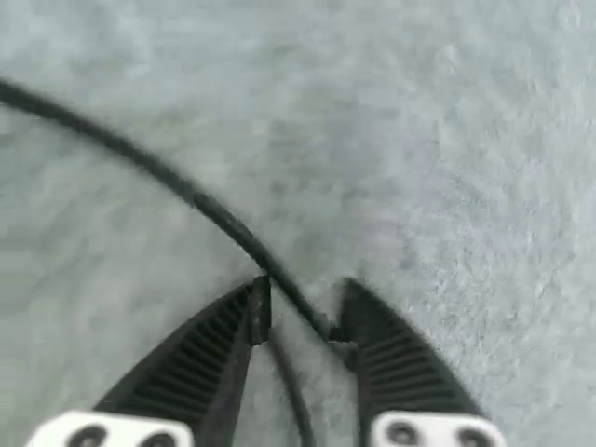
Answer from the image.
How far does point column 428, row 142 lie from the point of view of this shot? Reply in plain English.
The scene depth at point column 428, row 142 is 7.1 inches.

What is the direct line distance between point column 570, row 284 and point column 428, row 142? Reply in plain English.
The distance of point column 570, row 284 from point column 428, row 142 is about 4.1 inches.

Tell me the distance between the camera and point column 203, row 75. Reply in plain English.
Seen from the camera, point column 203, row 75 lies at a depth of 4.8 inches.

